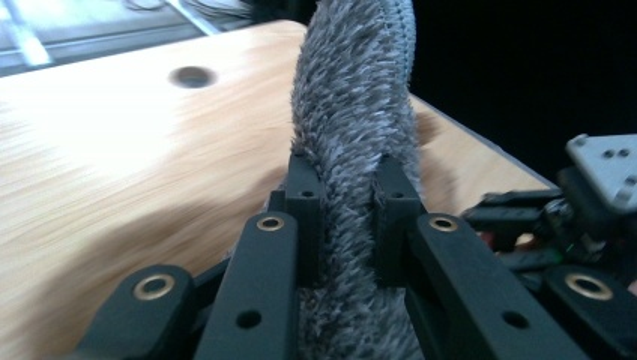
[request] Identify whichever of the spot at <340, 312> and the spot at <155, 141> lies farther from the camera.
[reply] the spot at <155, 141>
[request] For my depth test, please say which of the grey fur located at <349, 113> and the spot at <550, 219> is the farther object.
[reply] the spot at <550, 219>
[request] How far into the scene is the spot at <395, 204>, counting from the camera? A rough figure will do.
[reply] about 0.08 m
[request] What's the distance to the spot at <579, 147> from the camera position? A rough figure will do.
[reply] about 0.19 m
[request] How far into the scene is the spot at <293, 255>, counting from the camera? A rough figure will do.
[reply] about 0.07 m
[request] The grey fur located at <349, 113> to the spot at <340, 312>, how far? A rough figure will do.
[reply] about 0.06 m
[request] Now find how far the spot at <395, 204> is from the spot at <579, 147>. A rough figure will do.
[reply] about 0.18 m
[request] What depth does the camera see the spot at <570, 279> at? A rough figure will do.
[reply] about 0.06 m
